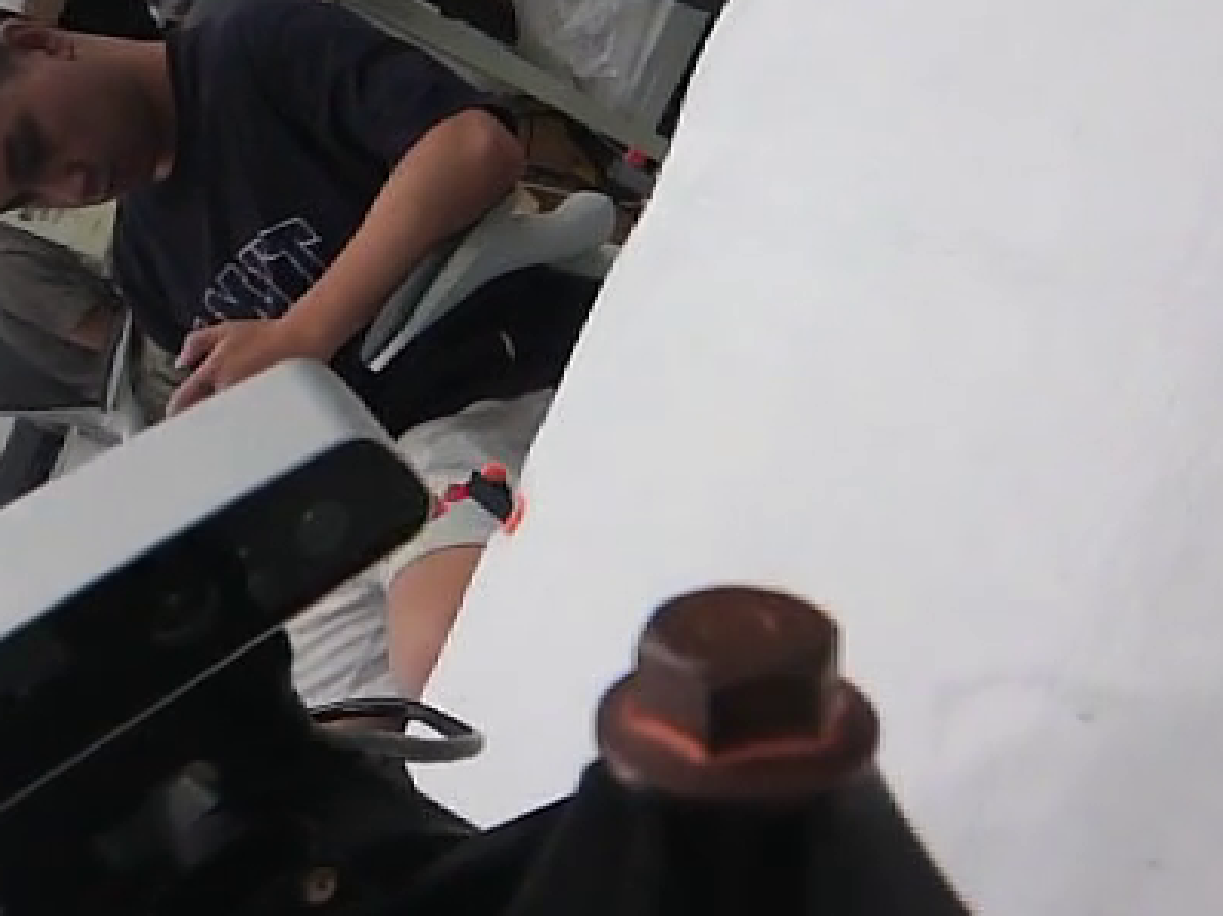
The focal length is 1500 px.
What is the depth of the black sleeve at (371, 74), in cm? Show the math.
Real size ≈ 11.1 cm
Opposite edges: (335, 140), (391, 38)
Apparent size = √((391 - 335)² + (140 - 38)²) = 116 px
Depth = focal length · real size / apparent size = 1500 · 11.1 / 116 = 143.5 cm
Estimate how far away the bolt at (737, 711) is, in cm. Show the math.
Real size ≈ 1.5 cm
Opposite edges: (737, 589), (737, 798)
Apparent size = 798 - 589 = 209 px
Depth = focal length · real size / apparent size = 1500 · 1.5 / 209 = 10.8 cm
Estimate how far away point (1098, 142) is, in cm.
44.1
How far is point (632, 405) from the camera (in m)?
0.656
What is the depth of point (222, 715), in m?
0.181
